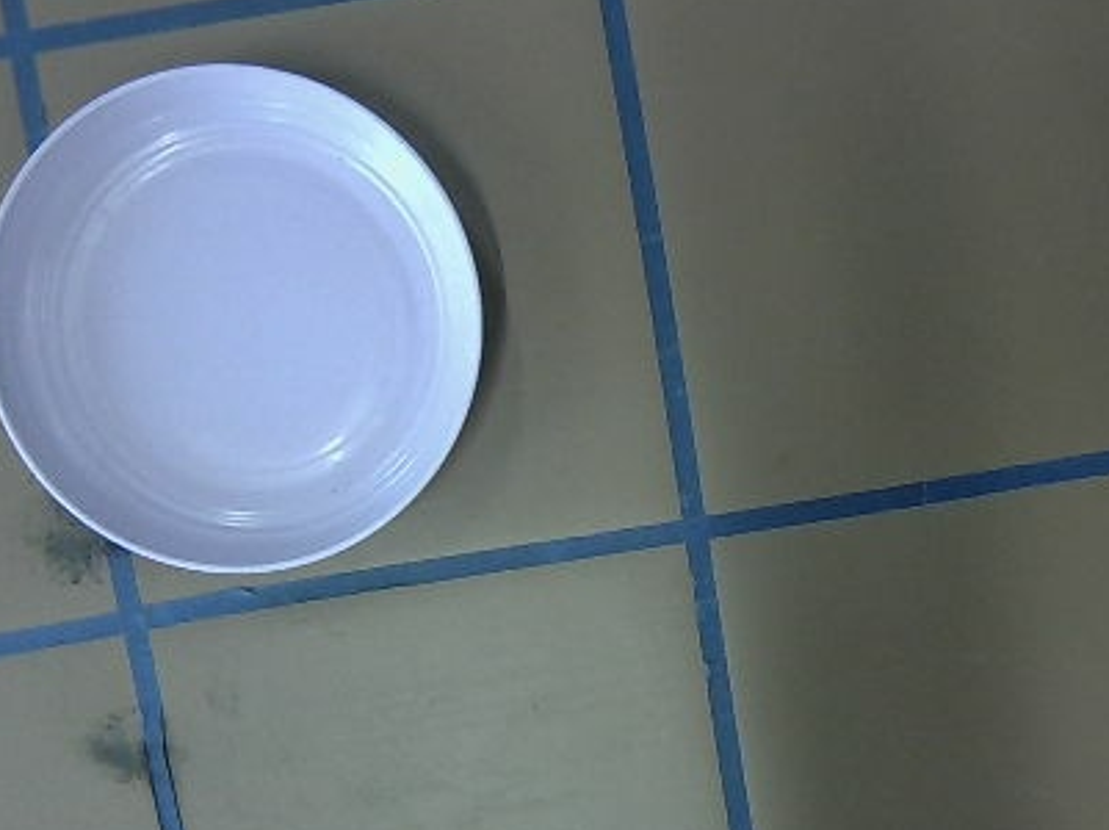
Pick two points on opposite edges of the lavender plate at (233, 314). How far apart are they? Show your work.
True size ≈ 19.8 cm
Edge pixels: (229, 65), (229, 574)
Apparent size = 574 − 65 = 509 px
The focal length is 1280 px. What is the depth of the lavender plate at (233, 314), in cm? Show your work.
Distance from the camera = focal length × true size ÷ apparent size = 1280 × 19.8 ÷ 509 = 49.8 cm
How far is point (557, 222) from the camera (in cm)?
52.3
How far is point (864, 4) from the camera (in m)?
0.516
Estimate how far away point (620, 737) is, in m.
0.541
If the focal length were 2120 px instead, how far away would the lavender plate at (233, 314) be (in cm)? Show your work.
Distance from the camera = focal length × true size ÷ apparent size = 2120 × 19.8 ÷ 509 = 82.5 cm
